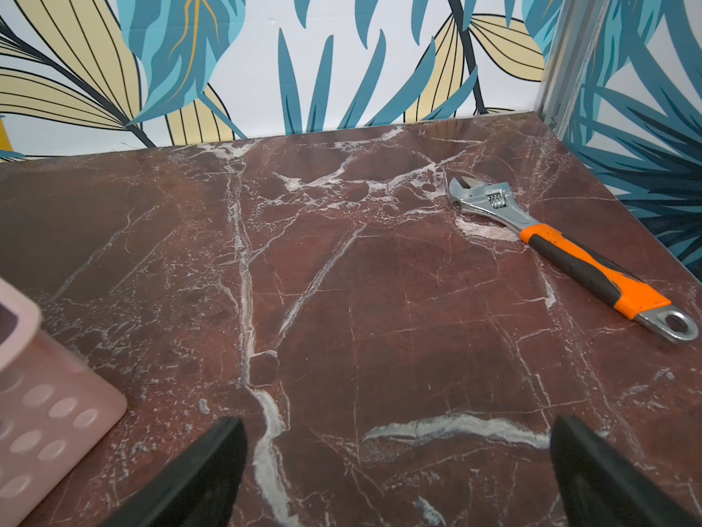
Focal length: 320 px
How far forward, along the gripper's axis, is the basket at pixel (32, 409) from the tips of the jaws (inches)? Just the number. 1.2
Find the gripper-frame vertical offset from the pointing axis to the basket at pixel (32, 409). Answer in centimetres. 3.0 down
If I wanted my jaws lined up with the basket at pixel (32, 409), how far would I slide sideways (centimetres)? 15.5 to the left
